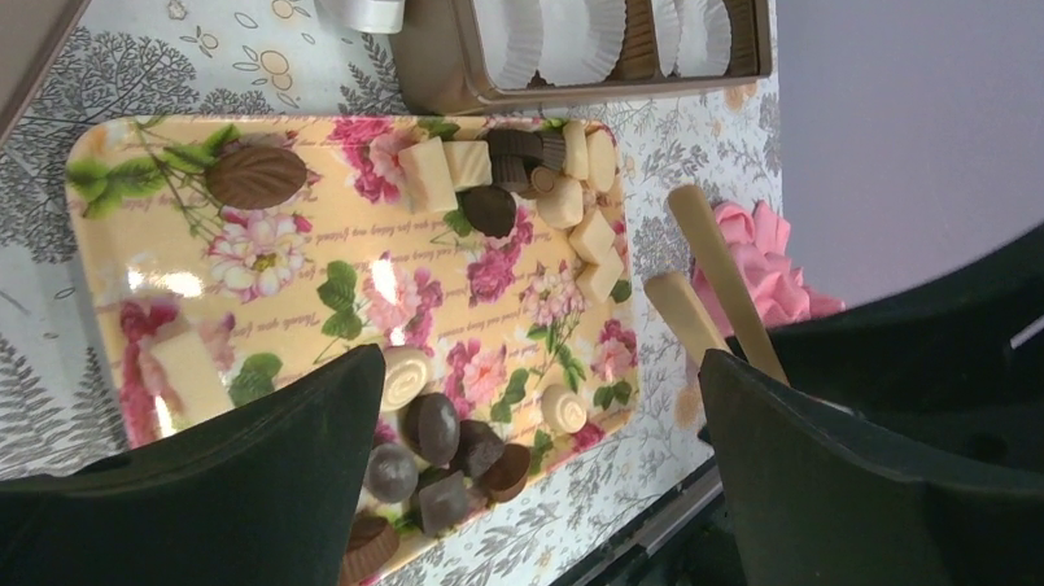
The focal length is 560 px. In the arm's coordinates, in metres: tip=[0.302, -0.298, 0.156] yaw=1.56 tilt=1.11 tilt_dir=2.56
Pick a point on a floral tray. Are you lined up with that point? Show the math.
Floral tray: pixel (269, 274)
Where the gripper would land if lowered vertically: (309, 328)
Gap right in the picture ≈ -0.017 m
Gap up in the picture ≈ 0.024 m
Picture right, in the arm's axes = (cos(yaw), sin(yaw)) = (cos(1.56), sin(1.56)) = (0.011, 1.000)
Picture up, in the arm's axes = (-sin(yaw), cos(yaw)) = (-1.000, 0.011)
Move = gap right × picture right + gap up × picture up = -0.017 × (0.011, 1.000) + 0.024 × (-1.000, 0.011) = (-0.024, -0.017) m
New position = tip + move = (0.302, -0.298) + (-0.024, -0.017) = (0.278, -0.315) m
Length of the move = √((-0.024)² + (-0.017)²) = 0.029 m
Lined up (within 0.02 m)? 0.029 ≥ 0.02, so no
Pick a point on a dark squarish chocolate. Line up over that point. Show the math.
Dark squarish chocolate: pixel (479, 440)
Where the gripper would land if lowered vertically: (309, 328)
Gap right in the picture ≈ 0.085 m
Gap up in the picture ≈ -0.065 m
Picture right, in the arm's axes = (cos(yaw), sin(yaw)) = (cos(1.56), sin(1.56)) = (0.011, 1.000)
Picture up, in the arm's axes = (-sin(yaw), cos(yaw)) = (-1.000, 0.011)
Move = gap right × picture right + gap up × picture up = 0.085 × (0.011, 1.000) + (-0.065) × (-1.000, 0.011) = (0.066, 0.084) m
New position = tip + move = (0.302, -0.298) + (0.066, 0.084) = (0.368, -0.214) m
Length of the move = √(0.066² + 0.084²) = 0.107 m
Lined up already (within 0.02 m)? 0.107 ≥ 0.02, so no
